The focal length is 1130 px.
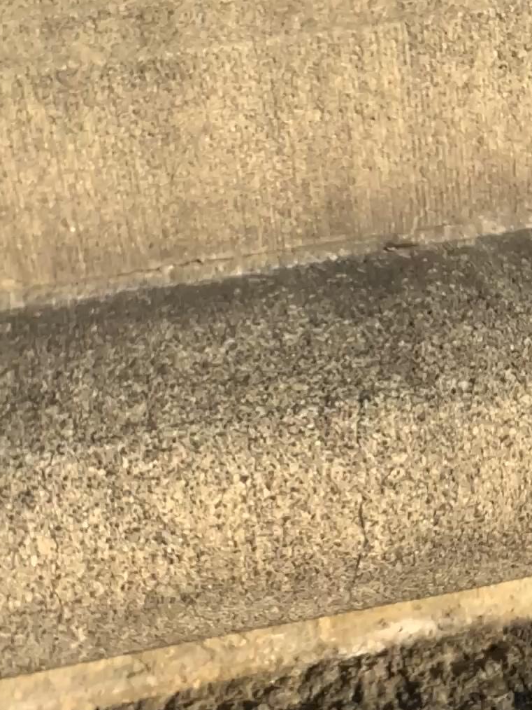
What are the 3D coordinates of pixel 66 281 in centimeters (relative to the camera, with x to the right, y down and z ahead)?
(-15, -6, 84)

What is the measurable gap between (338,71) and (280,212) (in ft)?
0.37

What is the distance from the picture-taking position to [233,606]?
67 centimetres

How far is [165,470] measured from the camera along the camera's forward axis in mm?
663

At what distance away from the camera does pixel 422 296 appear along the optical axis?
792 millimetres

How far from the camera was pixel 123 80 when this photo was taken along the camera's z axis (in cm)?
79

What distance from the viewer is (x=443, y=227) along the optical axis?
2.87ft

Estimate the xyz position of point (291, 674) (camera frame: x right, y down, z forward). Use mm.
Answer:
(19, 241, 844)

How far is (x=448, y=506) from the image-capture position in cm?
67

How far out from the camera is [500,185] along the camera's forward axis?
0.87 m

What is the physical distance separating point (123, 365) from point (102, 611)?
0.17 metres

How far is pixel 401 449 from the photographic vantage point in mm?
668

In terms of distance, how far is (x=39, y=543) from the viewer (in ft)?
2.11

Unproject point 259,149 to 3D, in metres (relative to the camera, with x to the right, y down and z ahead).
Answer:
(0.00, -0.15, 0.82)
